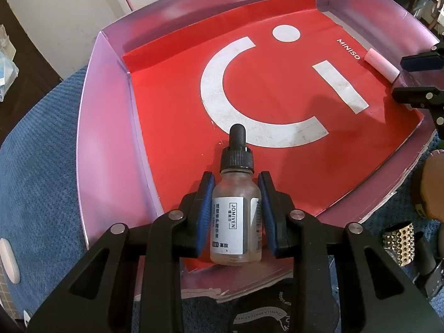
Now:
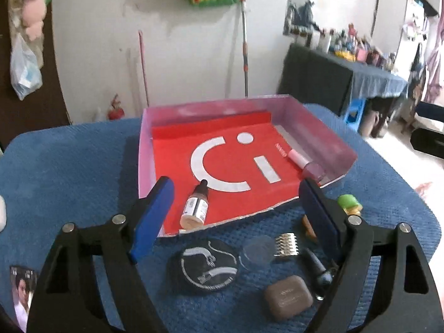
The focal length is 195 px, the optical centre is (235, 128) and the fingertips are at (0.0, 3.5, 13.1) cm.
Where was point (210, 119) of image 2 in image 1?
[218, 12]
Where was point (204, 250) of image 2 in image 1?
[274, 310]
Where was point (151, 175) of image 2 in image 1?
[137, 139]
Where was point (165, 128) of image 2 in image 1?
[148, 46]
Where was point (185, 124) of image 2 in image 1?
[179, 29]
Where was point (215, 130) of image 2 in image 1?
[232, 29]
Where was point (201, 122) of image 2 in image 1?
[205, 20]
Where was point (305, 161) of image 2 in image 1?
[394, 68]
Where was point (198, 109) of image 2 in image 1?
[195, 2]
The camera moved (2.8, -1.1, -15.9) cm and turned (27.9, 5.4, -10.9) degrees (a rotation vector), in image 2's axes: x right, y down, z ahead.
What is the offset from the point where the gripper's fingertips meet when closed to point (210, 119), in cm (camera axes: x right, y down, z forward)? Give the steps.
In image 1: (218, 12)
Lens distortion: too large to triangulate
Depth ≈ 38.4 cm
Right of the camera = (x - centre x) × depth / focal length = (210 - 235) × 38.4 / 195 = -4.9 cm
Down from the camera = (y - centre y) × depth / focal length = (119 - 128) × 38.4 / 195 = -1.8 cm
Offset = (right, down, depth) - fingertips = (-4.9, -1.8, 38.4) - (0.0, 3.5, 13.1) = (-4.9, -5.3, 25.3) cm
If I closed now, would that point be between the fingertips? no
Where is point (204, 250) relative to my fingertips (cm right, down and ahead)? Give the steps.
In image 1: (274, 310)
Lens distortion: too large to triangulate
Depth ≈ 17.4 cm
Right of the camera ≈ -3.2 cm
Down from the camera ≈ 12.9 cm
Offset = (right, down, depth) - fingertips = (-3.2, 12.9, 17.4) - (0.0, 3.5, 13.1) = (-3.2, 9.4, 4.3) cm
If I closed now, would that point be between the fingertips? no
